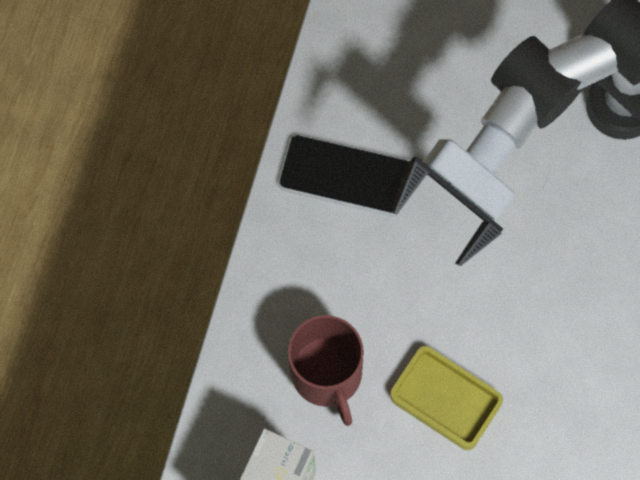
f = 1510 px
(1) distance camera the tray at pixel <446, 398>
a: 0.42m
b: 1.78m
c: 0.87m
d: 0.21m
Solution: b
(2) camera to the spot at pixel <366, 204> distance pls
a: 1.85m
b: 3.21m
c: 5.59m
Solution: a
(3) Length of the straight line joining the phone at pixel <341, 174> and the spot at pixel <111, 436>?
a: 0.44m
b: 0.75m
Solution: b
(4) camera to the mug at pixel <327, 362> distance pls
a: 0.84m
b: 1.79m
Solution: b
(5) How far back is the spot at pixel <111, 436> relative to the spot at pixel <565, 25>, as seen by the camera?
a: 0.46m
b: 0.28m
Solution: a
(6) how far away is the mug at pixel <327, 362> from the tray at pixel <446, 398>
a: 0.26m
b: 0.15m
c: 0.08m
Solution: b
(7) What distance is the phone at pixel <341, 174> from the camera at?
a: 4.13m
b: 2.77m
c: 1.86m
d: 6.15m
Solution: c
